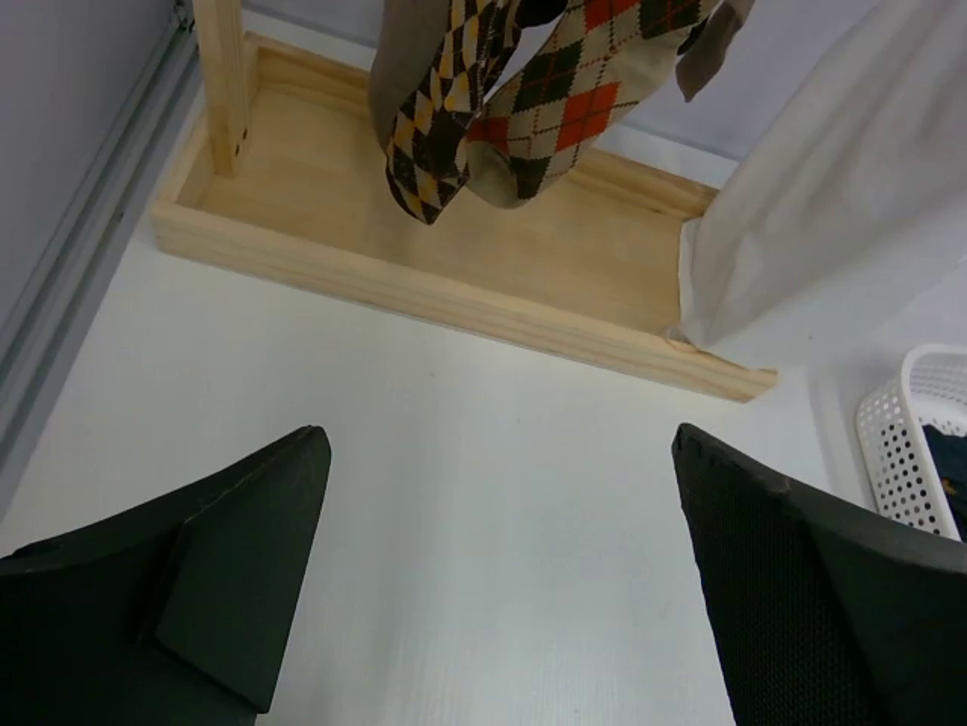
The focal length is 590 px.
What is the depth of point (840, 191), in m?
0.48
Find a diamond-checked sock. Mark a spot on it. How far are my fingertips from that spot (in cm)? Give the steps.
Where the fingertips would meet: at (495, 440), depth ≈ 14.9 cm
Diamond-checked sock: at (606, 56), depth ≈ 35.1 cm
Ahead = object depth − fingertip depth = 35.1 − 14.9 = 20.2 cm
Right of the fingertips ≈ 6.8 cm
Down from the fingertips ≈ -20.3 cm
Distance = √(ahead² + right² + down²) = √(20.2² + 6.8² + (-20.3)²) = 29.4 cm
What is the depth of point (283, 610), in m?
0.12
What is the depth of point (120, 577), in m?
0.07
